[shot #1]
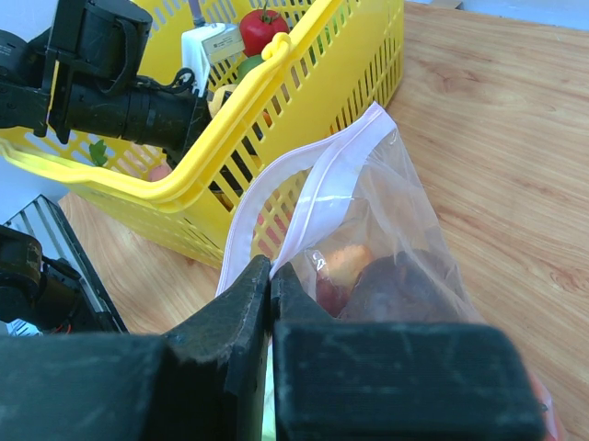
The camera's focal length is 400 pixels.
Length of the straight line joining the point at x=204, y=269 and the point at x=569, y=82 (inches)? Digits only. 20.4
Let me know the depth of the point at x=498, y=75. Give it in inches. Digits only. 21.2
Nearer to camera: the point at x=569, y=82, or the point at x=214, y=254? point at x=214, y=254
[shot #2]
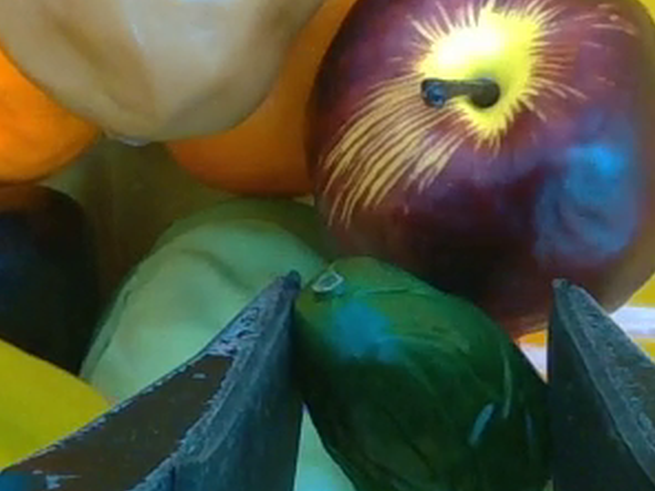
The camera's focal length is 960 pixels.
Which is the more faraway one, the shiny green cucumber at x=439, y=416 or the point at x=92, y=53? point at x=92, y=53
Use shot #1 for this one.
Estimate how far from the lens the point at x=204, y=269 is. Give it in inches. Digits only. 20.1
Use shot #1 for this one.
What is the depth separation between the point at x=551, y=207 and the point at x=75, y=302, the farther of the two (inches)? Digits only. 4.2
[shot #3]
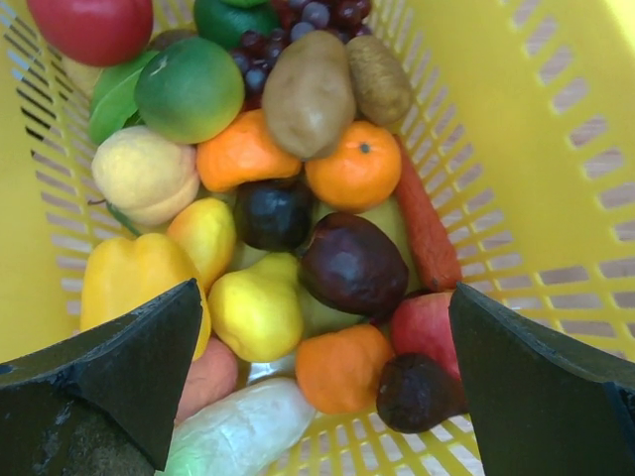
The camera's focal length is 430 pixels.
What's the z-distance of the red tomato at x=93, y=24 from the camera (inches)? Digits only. 11.4
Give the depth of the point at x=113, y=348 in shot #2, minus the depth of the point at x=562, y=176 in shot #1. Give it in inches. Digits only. -8.9
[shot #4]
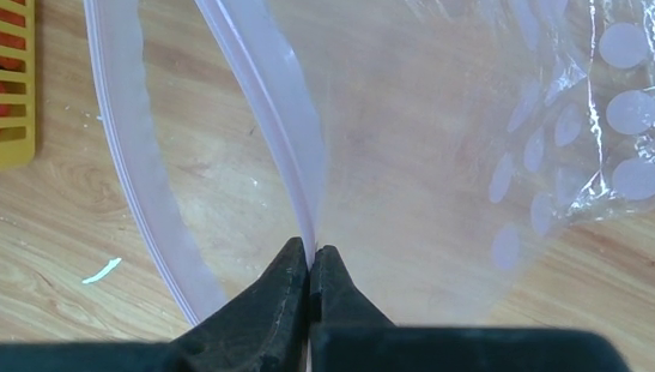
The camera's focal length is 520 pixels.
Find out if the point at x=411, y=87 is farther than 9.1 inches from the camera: yes
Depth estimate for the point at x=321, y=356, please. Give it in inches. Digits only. 1.3
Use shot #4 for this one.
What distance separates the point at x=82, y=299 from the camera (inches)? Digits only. 14.4
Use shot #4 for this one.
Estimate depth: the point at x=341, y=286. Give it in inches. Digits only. 4.2
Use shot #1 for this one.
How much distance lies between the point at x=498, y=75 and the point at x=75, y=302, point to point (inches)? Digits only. 25.5
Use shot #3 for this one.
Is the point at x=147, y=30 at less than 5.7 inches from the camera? no
